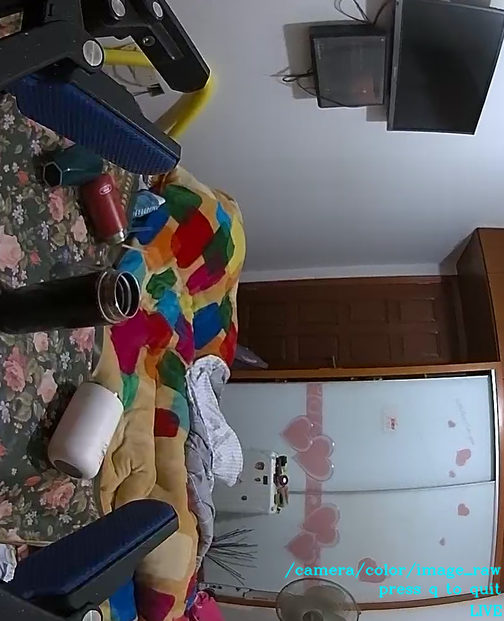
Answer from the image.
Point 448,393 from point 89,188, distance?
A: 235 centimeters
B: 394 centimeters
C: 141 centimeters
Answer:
A: 235 centimeters
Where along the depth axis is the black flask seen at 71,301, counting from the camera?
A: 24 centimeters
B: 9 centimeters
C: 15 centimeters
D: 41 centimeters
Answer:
D: 41 centimeters
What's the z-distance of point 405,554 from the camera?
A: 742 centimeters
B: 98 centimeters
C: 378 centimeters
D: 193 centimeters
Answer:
D: 193 centimeters
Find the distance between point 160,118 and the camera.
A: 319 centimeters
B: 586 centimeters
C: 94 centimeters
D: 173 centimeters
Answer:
D: 173 centimeters
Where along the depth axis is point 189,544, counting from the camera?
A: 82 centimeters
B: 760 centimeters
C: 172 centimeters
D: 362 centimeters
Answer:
A: 82 centimeters
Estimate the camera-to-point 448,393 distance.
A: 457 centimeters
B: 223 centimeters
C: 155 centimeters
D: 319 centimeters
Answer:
B: 223 centimeters
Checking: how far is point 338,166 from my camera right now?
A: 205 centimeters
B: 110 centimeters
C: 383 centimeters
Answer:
A: 205 centimeters
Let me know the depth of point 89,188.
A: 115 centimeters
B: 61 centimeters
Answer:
B: 61 centimeters
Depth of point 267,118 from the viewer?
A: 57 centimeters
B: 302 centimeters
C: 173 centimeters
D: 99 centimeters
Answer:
C: 173 centimeters
